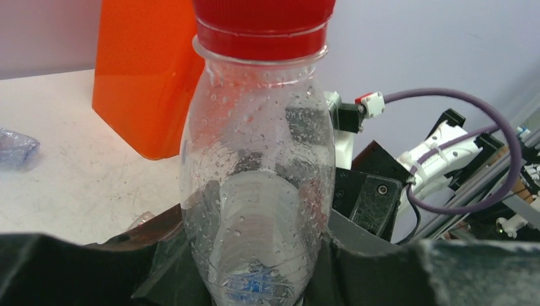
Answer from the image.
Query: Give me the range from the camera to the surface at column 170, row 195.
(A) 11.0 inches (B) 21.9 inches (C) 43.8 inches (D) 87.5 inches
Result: B
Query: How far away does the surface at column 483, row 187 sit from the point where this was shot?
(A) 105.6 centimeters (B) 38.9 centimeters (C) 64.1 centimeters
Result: C
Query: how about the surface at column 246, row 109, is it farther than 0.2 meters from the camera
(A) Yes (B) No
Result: B
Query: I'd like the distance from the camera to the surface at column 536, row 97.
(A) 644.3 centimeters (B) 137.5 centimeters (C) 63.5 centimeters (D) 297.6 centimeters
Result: C
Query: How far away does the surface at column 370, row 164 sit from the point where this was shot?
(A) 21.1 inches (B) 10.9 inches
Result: B
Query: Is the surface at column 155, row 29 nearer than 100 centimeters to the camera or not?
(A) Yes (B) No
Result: A
